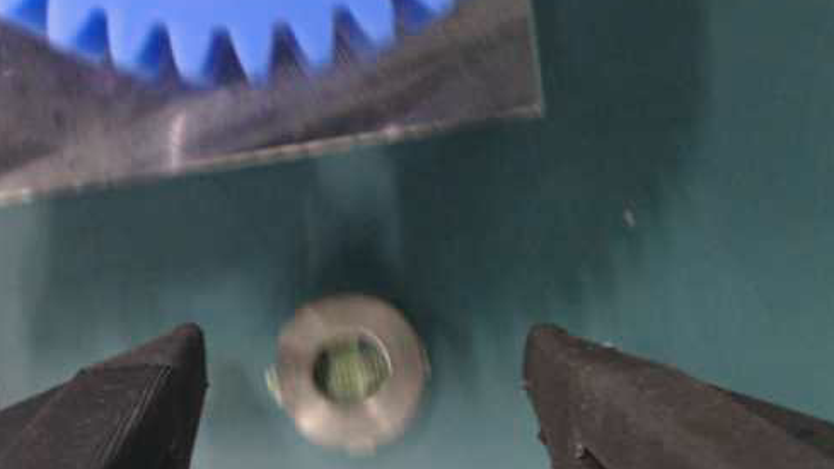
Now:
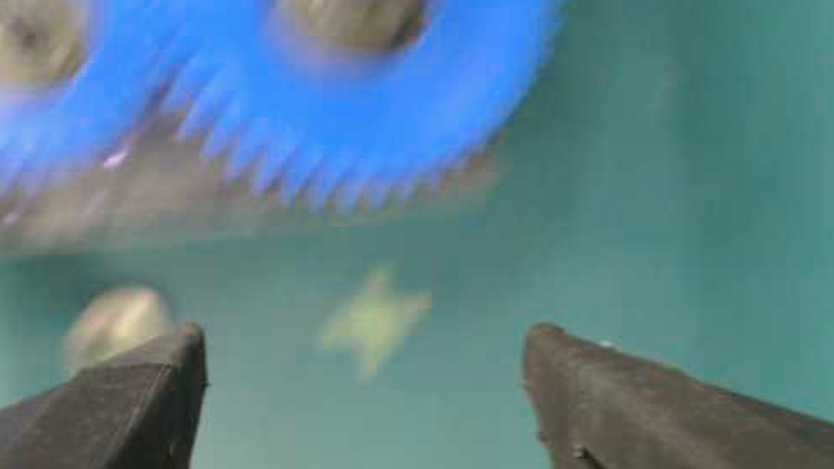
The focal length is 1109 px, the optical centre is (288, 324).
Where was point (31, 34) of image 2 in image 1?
out of view
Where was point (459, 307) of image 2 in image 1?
[439, 423]
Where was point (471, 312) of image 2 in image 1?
[460, 431]
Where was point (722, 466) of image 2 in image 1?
on the gripper
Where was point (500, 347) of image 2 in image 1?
out of view
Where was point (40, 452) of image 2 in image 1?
on the gripper
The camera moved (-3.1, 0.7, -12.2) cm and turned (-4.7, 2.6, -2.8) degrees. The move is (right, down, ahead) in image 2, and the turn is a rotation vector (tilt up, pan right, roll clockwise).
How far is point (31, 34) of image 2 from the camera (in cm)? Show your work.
Same point in image 1: out of view, so can't triangulate
Depth ≈ 22.1 cm
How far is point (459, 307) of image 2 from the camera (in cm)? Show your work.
Same point in image 1: (439, 423)
Lens distortion: small
Without the rotation = (439, 423) rotated by (4.7, -2.6, 2.8) degrees = (385, 337)
Disparity in x = 385 − 459 = -74 px
Pixels from centre = 385 − 288 = 97 px
Depth = (focal length × move right − pixels from centre × move ahead) ÷ disparity = (1109 × (-3.1) − 97 × (-12.2)) ÷ (-74) = (-3437.9 − (-1183.4)) ÷ (-74) = -2254.5 ÷ (-74) = 30.5 cm
